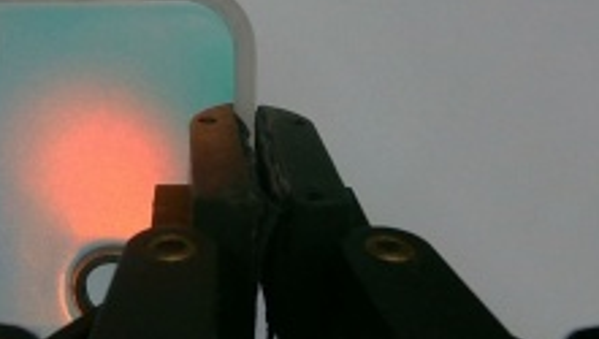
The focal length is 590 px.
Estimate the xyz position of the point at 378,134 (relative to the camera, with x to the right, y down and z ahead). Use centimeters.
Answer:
(3.6, -1.7, 28.7)

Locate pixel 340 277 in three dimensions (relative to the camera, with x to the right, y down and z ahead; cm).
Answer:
(0.5, 1.3, 7.6)

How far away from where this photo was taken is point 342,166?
10.89 inches

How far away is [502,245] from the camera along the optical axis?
29.4cm

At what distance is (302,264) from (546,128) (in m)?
0.27

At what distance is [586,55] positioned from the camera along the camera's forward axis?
0.34 m

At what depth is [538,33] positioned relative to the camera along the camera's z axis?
0.33 m

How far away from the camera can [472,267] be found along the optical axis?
0.939ft

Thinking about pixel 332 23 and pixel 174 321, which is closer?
pixel 174 321

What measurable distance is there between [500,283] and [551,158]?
0.07 meters

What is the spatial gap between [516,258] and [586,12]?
14.8 cm

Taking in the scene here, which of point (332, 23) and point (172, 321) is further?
point (332, 23)

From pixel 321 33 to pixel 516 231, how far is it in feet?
0.43

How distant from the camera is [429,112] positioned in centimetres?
29.9

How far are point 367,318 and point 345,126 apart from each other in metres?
0.22

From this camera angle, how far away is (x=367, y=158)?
28.2 cm

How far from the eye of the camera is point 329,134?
278 mm

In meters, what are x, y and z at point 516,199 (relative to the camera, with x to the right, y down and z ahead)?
(0.100, 0.013, 0.302)

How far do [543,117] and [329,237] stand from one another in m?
0.27

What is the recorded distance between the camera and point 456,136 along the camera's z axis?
0.985 feet
